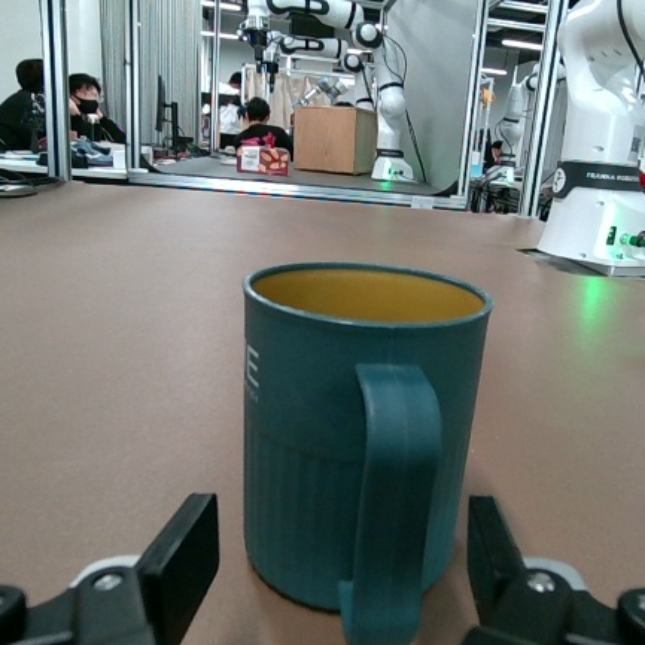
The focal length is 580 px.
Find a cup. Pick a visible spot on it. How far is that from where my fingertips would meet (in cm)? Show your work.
Where the fingertips would meet: at (343, 516), depth ≈ 16.4 cm
Cup: at (329, 440), depth ≈ 15.5 cm
Forward = object depth - fingertip depth = 15.5 - 16.4 = -0.9 cm
Right of the fingertips ≈ -0.3 cm
Down from the fingertips ≈ -2.4 cm
Distance = sqrt(forward^2 + right^2 + down^2) = sqrt((-0.9)^2 + (-0.3)^2 + (-2.4)^2) = 2.6 cm
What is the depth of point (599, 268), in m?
0.800
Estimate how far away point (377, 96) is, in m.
2.598
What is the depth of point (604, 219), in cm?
79.5
